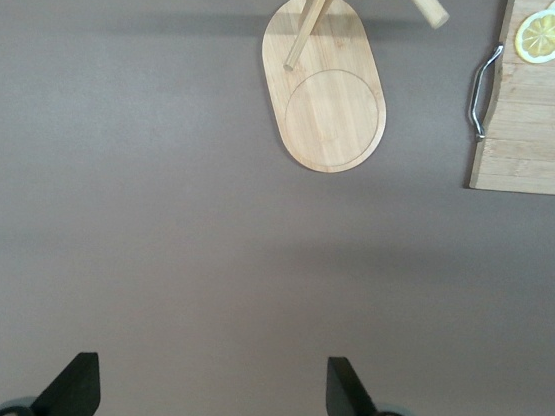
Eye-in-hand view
How far does the arm still need to advance before the fingertips are even with the board at (329, 106) (cm)? Tell me briefly. Answer: The along-axis distance from the fingertips to the board at (329, 106) works out to 34.5 cm.
how much do we shift the wrist sideways to center the fingers on the board at (329, 106)
I need it in cm. Tell me briefly. Answer: The side-to-side move that centers the gripper on the board at (329, 106) is 12.6 cm right.
